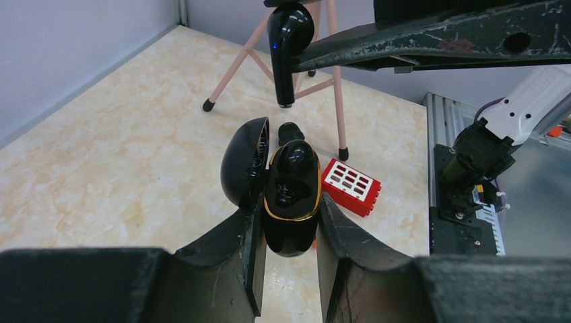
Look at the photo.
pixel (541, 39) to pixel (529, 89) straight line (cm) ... 42
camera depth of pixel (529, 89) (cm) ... 42
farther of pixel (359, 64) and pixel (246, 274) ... pixel (359, 64)
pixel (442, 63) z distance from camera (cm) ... 13
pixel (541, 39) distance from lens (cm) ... 10
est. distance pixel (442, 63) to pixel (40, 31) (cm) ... 64
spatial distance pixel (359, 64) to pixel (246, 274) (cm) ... 11
